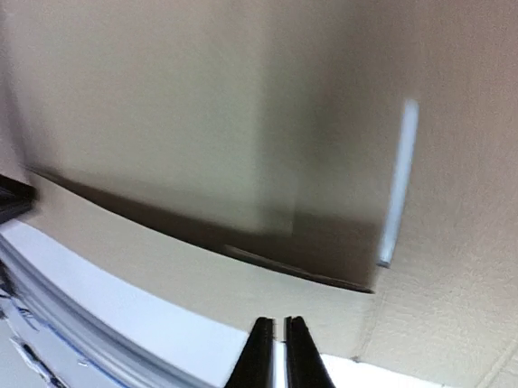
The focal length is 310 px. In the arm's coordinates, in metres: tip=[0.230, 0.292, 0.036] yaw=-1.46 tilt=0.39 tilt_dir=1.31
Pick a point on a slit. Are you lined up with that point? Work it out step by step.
Slit: pixel (397, 184)
Going straight down, the gripper lands at: (307, 279)
Gap right in the picture ≈ 0.030 m
Gap up in the picture ≈ 0.042 m
Picture right, in the arm's axes = (cos(yaw), sin(yaw)) = (cos(-1.46), sin(-1.46)) = (0.111, -0.994)
Picture up, in the arm's axes = (-sin(yaw), cos(yaw)) = (0.994, 0.111)
Move = gap right × picture right + gap up × picture up = 0.030 × (0.111, -0.994) + 0.042 × (0.994, 0.111) = (0.045, -0.025) m
New position = tip + move = (0.230, 0.292) + (0.045, -0.025) = (0.275, 0.267) m
Distance to move = √(0.045² + (-0.025)²) = 0.051 m
Lined up (within 0.02 m)? 0.051 ≥ 0.02, so no
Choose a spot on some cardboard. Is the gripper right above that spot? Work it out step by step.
Cardboard: pixel (181, 63)
Going straight down, the gripper lands at: (307, 279)
Gap right in the picture ≈ -0.054 m
Gap up in the picture ≈ 0.084 m
Picture right, in the arm's axes = (cos(yaw), sin(yaw)) = (cos(-1.46), sin(-1.46)) = (0.111, -0.994)
Picture up, in the arm's axes = (-sin(yaw), cos(yaw)) = (0.994, 0.111)
Move = gap right × picture right + gap up × picture up = -0.054 × (0.111, -0.994) + 0.084 × (0.994, 0.111) = (0.078, 0.063) m
New position = tip + move = (0.230, 0.292) + (0.078, 0.063) = (0.308, 0.355) m
Distance to move = √(0.078² + 0.063²) = 0.100 m
Lined up (within 0.02 m)? 0.100 ≥ 0.02, so no
